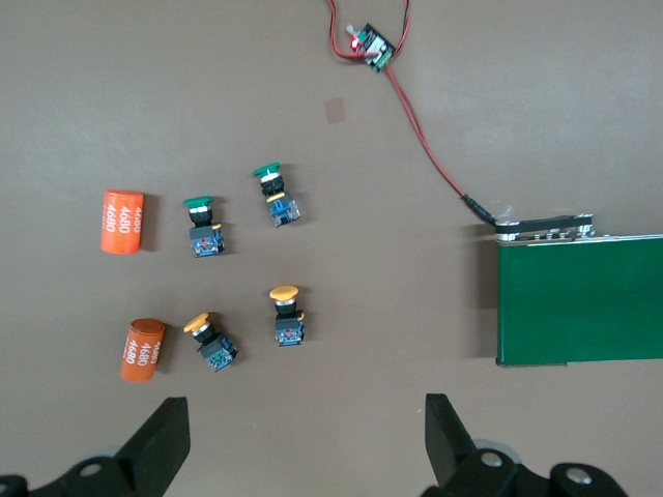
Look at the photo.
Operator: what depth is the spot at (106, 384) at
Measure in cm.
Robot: 61.1 cm
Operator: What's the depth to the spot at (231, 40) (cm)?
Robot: 50.6 cm
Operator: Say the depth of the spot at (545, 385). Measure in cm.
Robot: 56.4 cm
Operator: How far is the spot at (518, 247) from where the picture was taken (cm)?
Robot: 46.5 cm
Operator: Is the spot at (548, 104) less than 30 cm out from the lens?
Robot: No
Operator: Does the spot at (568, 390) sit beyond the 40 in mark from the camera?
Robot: No
